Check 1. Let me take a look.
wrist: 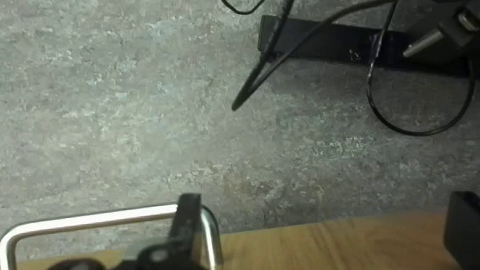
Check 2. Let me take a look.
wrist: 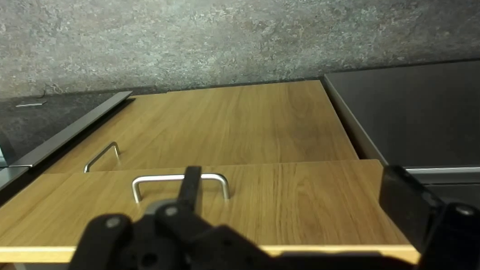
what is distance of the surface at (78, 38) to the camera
42.7 inches
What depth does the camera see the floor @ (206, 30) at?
41.0 inches
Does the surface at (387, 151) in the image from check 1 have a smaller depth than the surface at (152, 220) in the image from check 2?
nope
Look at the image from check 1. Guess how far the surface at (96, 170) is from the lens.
39.4 inches
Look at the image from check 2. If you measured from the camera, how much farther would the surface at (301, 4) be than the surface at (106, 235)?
34.9 inches
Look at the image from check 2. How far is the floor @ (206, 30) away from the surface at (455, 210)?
39.5 inches
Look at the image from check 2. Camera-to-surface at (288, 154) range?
21.2 inches
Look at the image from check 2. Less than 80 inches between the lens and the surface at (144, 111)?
yep
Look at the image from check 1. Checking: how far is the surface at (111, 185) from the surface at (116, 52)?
11.5 inches
